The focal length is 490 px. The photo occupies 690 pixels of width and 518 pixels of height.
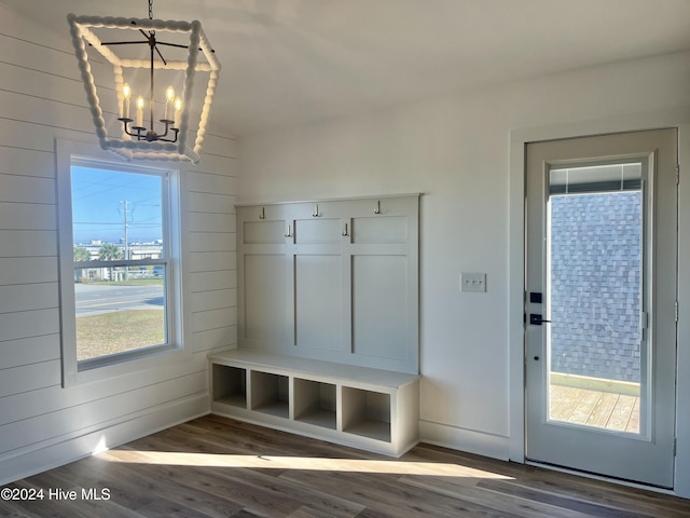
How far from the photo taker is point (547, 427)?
3.17 meters

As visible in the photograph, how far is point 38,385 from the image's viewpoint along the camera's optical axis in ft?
10.3

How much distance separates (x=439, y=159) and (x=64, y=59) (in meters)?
2.63

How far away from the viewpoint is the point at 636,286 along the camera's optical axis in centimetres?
291

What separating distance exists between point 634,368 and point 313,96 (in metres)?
2.85

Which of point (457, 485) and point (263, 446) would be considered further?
point (263, 446)

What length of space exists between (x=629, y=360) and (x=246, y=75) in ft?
10.4

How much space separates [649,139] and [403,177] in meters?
1.57

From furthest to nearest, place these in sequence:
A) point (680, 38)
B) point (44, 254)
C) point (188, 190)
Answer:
point (188, 190) → point (44, 254) → point (680, 38)

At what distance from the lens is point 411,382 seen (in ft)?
11.5

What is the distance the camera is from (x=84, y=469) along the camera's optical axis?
319cm

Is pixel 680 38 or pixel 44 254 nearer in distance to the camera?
pixel 680 38

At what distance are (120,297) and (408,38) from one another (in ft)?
9.05

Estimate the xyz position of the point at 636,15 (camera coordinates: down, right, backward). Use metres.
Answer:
(-1.22, 1.47, -2.45)

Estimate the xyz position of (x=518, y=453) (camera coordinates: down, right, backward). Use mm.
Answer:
(1294, 1151, -3242)

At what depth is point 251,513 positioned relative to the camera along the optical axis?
8.77 feet

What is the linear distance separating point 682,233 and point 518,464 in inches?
68.9

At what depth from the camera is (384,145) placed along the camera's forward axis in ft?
12.3

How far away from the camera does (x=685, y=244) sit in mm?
2744

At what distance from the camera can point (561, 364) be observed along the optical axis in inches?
123

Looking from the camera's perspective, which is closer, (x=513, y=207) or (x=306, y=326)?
(x=513, y=207)

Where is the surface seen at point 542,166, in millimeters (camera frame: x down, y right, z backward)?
(-594, 1276, -3145)

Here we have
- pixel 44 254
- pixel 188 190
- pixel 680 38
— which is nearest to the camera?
pixel 680 38
